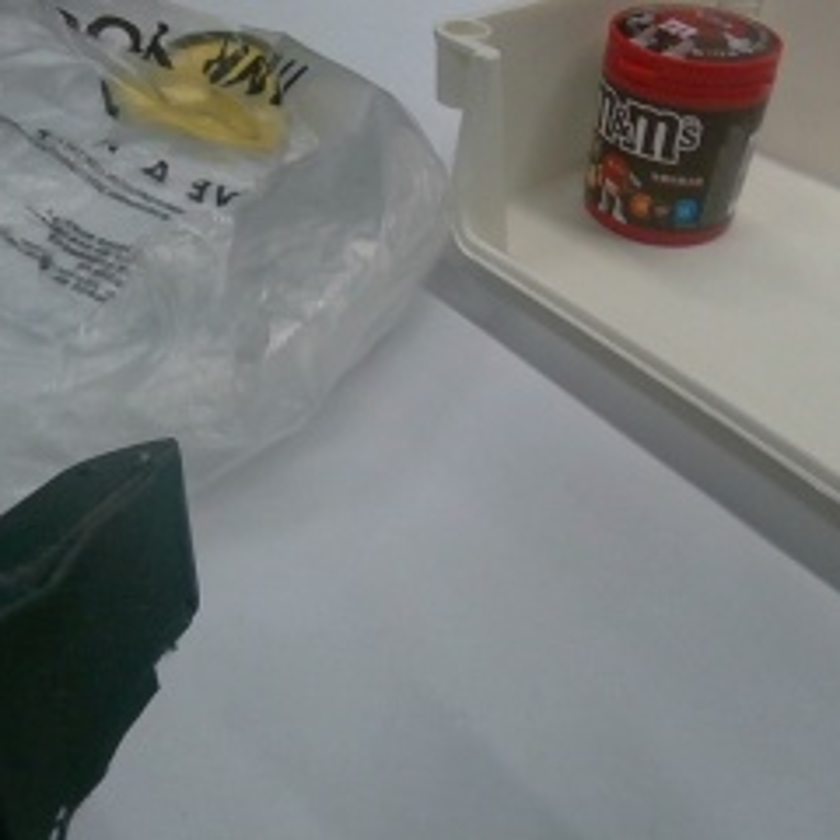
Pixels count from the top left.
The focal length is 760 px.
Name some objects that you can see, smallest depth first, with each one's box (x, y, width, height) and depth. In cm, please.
red brown candy jar: [584, 4, 200, 241], 26.7 cm
yellow object: [112, 32, 175, 122], 35.9 cm

